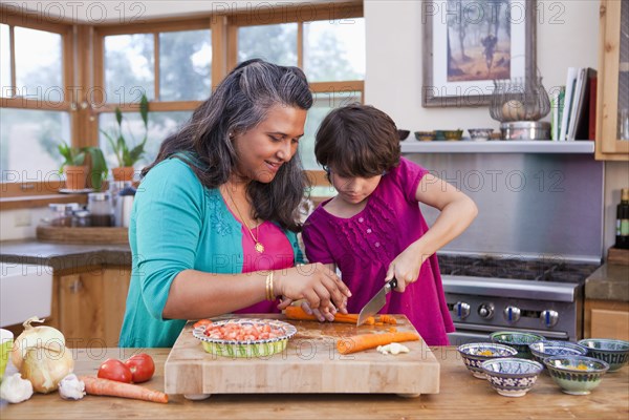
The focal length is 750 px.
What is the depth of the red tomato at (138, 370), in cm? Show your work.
Edge pixels: (136, 354), (147, 381)
Actual size ≈ 6.2 cm
Size in pixels = sqrt((147 - 136)^2 + (381 - 354)^2) = 29 px
Distance from the camera = focal length * actual size / size in pixels = 750 * 6.2 / 29 = 160.3 cm
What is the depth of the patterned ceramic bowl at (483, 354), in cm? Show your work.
Edge pixels: (459, 353), (517, 353)
Actual size ≈ 12.6 cm
Size in pixels = 517 - 459 = 58 px
Distance from the camera = focal length * actual size / size in pixels = 750 * 12.6 / 58 = 162.9 cm
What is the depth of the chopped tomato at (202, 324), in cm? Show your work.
Edge pixels: (192, 325), (212, 321)
Actual size ≈ 4.4 cm
Size in pixels = sqrt((212 - 192)^2 + (325 - 321)^2) = 20 px
Distance from the camera = focal length * actual size / size in pixels = 750 * 4.4 / 20 = 165.0 cm
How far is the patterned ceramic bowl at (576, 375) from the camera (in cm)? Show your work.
Edge pixels: (544, 364), (608, 369)
Actual size ≈ 12.6 cm
Size in pixels = sqrt((608 - 544)^2 + (369 - 364)^2) = 64 px
Distance from the camera = focal length * actual size / size in pixels = 750 * 12.6 / 64 = 147.7 cm
